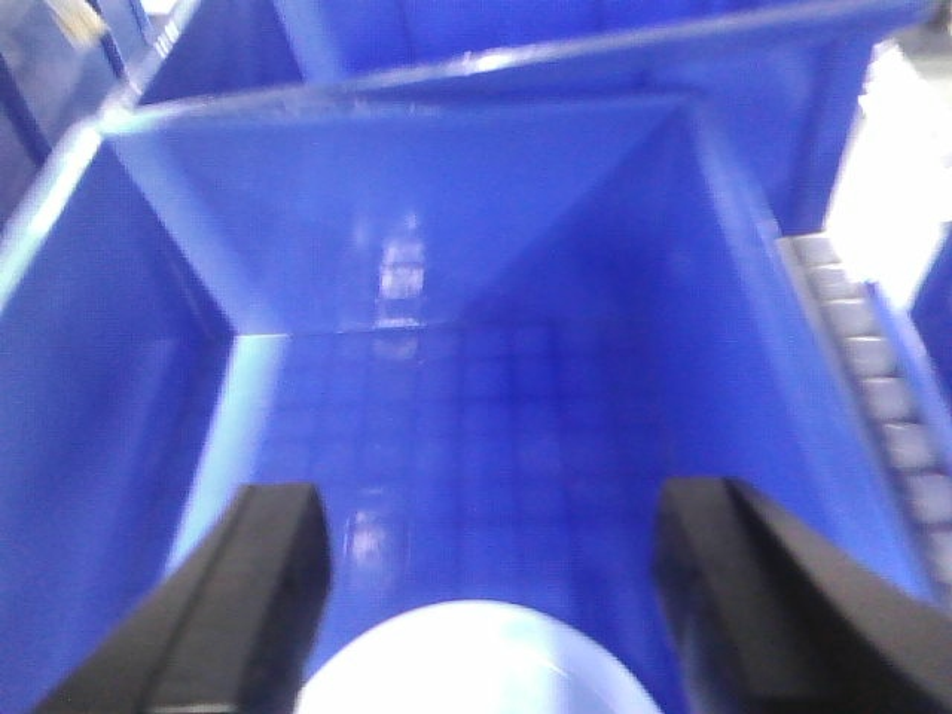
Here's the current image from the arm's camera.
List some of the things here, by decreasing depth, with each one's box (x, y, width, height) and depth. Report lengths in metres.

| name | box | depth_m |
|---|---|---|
| blue plastic bin | [0, 95, 930, 619] | 0.506 |
| blue plastic bin | [120, 0, 811, 234] | 0.427 |

